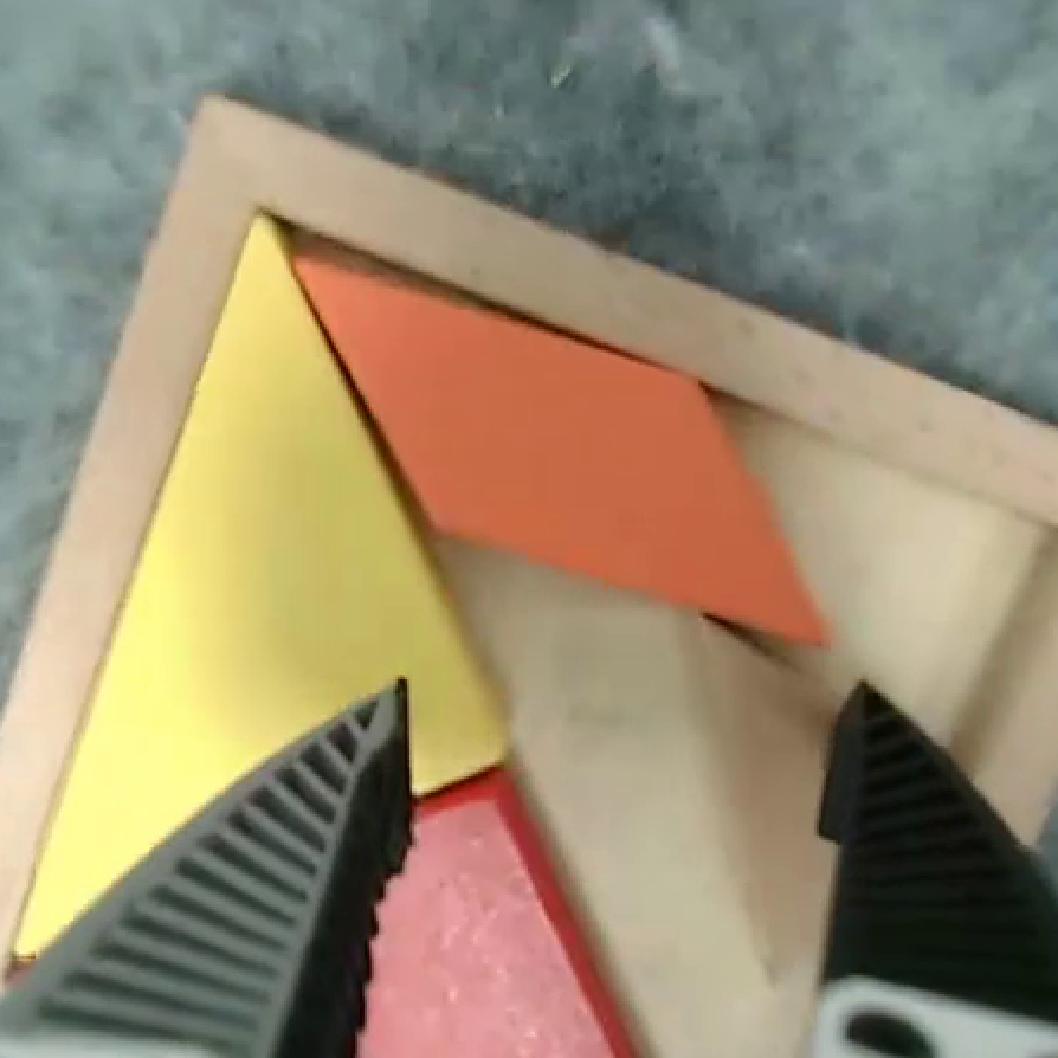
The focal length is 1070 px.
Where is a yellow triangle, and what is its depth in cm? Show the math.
Position in the image: (256, 600)
Edges: (132, 586), (497, 711)
Span in pixels = √((497 - 132)² + (711 - 586)²) = 386 px
True span ≈ 4.7 cm
Depth = focal length · true span / span in pixels = 1070 · 4.7 / 386 = 13.0 cm
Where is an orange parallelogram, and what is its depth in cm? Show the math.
Position in the image: (564, 448)
Edges: (524, 556), (595, 345)
Span in pixels = √((595 - 524)² + (556 - 345)²) = 223 px
True span ≈ 2.6 cm
Depth = focal length · true span / span in pixels = 1070 · 2.6 / 223 = 12.5 cm
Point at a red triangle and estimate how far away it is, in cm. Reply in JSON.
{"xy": [460, 981], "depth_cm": 13.8}
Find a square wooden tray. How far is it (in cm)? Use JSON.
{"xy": [907, 436], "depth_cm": 12.3}
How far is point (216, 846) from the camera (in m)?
0.094
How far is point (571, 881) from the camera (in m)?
0.140
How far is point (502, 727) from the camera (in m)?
0.134
